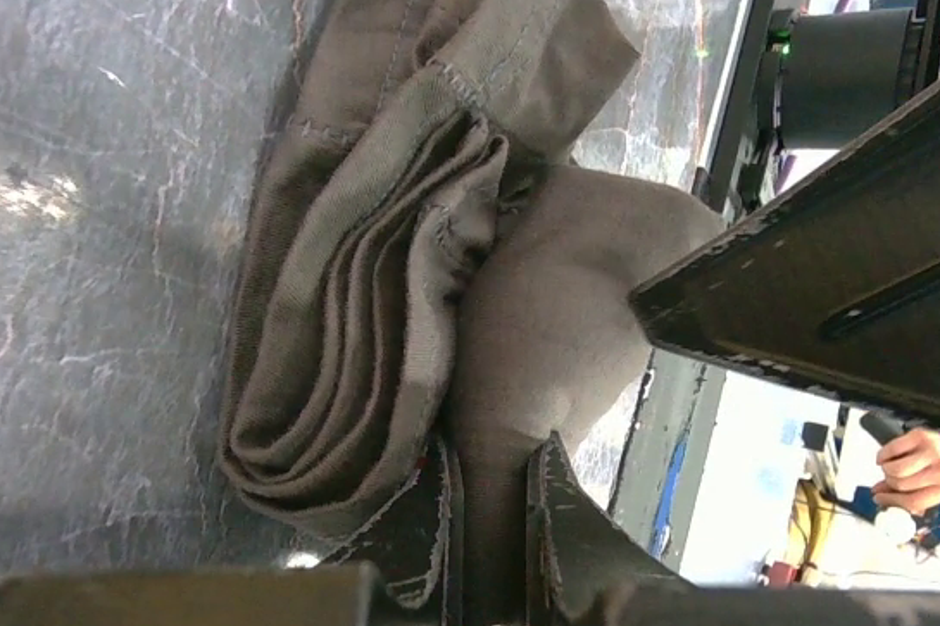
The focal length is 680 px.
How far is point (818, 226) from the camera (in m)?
0.114
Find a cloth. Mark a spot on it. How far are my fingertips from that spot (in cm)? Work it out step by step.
Where the fingertips would meet: at (498, 436), depth: about 14.9 cm
Cloth: at (452, 88), depth: about 11.4 cm
Ahead = object depth - fingertip depth = 11.4 - 14.9 = -3.5 cm
Right of the fingertips: about -0.7 cm
Down from the fingertips: about -6.3 cm
Total distance = sqrt(ahead^2 + right^2 + down^2) = sqrt((-3.5)^2 + (-0.7)^2 + (-6.3)^2) = 7.2 cm
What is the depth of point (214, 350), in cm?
10.3
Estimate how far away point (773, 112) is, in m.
0.317
